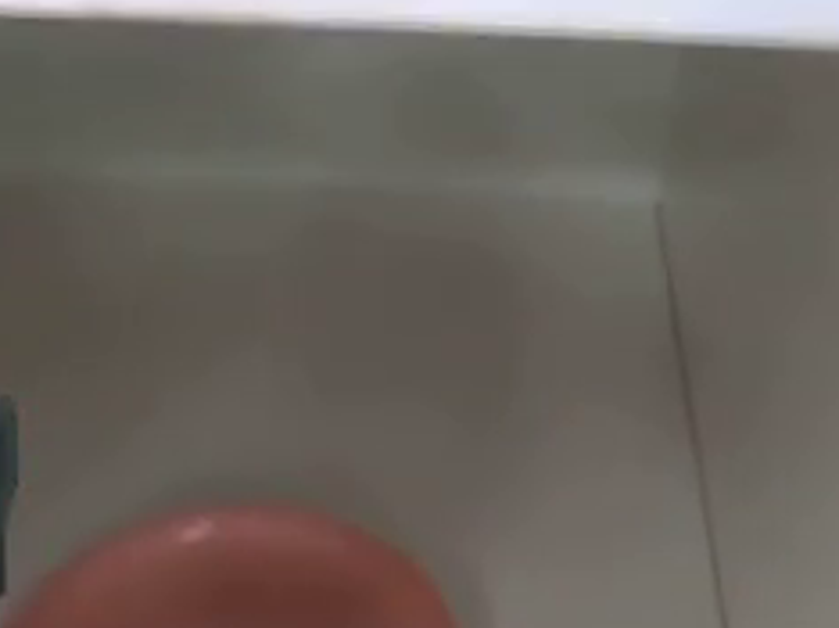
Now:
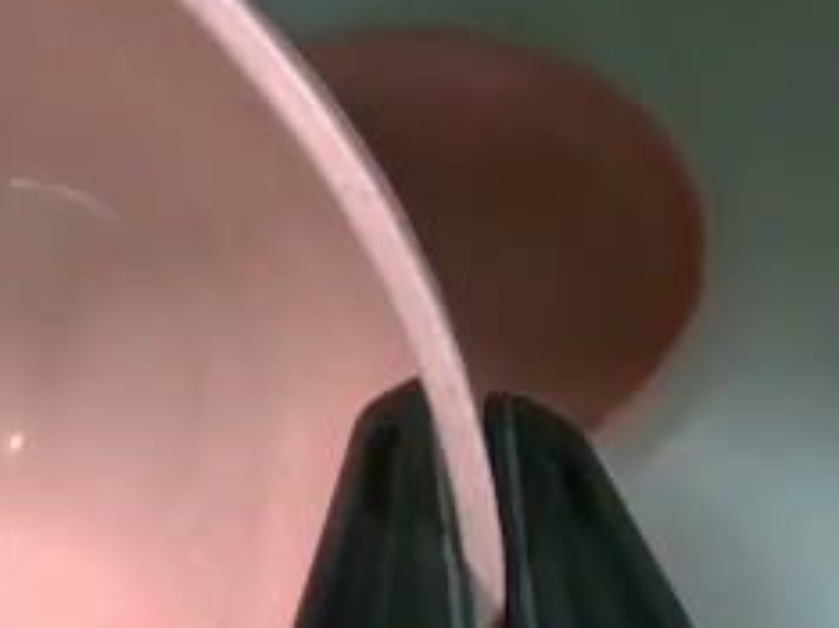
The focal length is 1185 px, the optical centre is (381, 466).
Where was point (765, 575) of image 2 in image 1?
out of view
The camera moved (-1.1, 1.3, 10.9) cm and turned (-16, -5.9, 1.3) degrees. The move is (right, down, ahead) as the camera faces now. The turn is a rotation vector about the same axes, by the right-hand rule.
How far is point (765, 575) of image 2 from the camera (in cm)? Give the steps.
Same point in image 1: out of view, so can't triangulate
Depth by eye ≈ 27.7 cm
